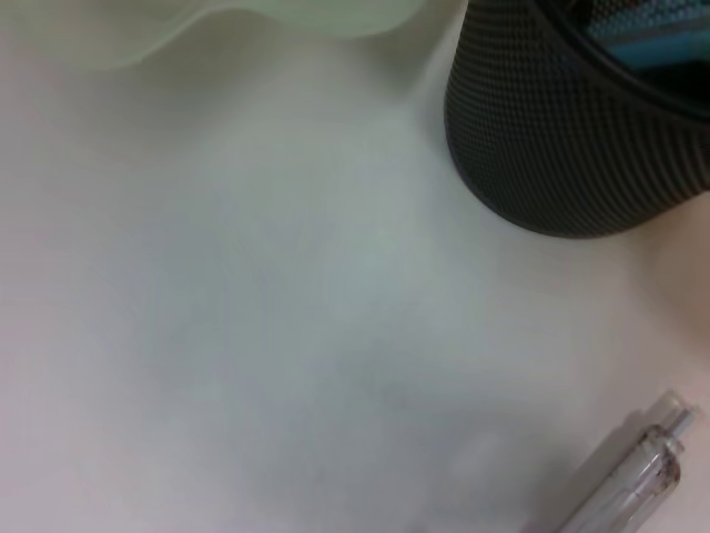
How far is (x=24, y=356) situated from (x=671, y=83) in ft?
0.62

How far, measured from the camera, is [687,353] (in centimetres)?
19.5

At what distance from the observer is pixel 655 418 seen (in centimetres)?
19.3

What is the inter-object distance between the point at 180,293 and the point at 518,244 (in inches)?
4.04

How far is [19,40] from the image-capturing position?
215mm

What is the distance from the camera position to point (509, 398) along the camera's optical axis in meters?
0.20

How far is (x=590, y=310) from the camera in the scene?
198 millimetres

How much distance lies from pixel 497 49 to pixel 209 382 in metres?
0.12

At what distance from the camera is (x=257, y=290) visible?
0.20 meters

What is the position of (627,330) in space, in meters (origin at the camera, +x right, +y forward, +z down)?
(0.077, 0.197, 0.018)

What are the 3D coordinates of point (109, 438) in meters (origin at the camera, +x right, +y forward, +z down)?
(-0.074, 0.198, 0.050)

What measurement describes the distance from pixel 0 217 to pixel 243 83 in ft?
0.28

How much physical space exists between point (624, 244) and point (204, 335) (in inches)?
5.02

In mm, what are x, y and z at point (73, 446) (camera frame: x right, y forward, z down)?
(-84, 198, 52)

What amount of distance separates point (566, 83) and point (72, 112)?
0.16 m

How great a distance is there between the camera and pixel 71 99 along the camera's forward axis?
0.695 ft

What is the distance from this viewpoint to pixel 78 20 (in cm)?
21.5

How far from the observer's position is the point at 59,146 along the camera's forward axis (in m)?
0.21
